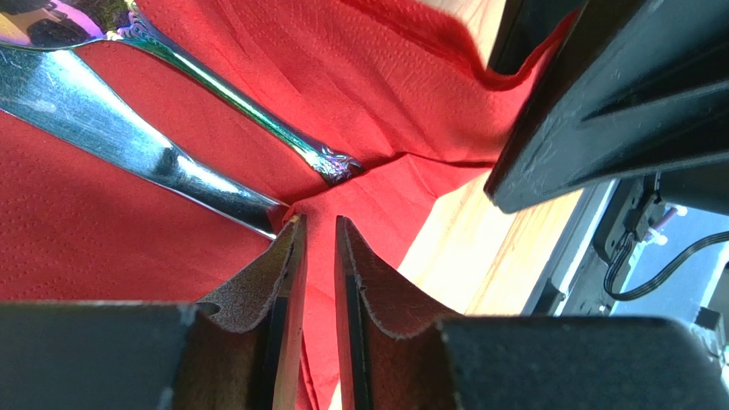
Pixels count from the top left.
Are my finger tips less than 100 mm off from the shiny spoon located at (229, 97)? Yes.
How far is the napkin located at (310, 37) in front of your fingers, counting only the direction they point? The napkin located at (310, 37): 1.6 in.
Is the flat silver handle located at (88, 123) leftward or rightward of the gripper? Left, as far as I can tell.
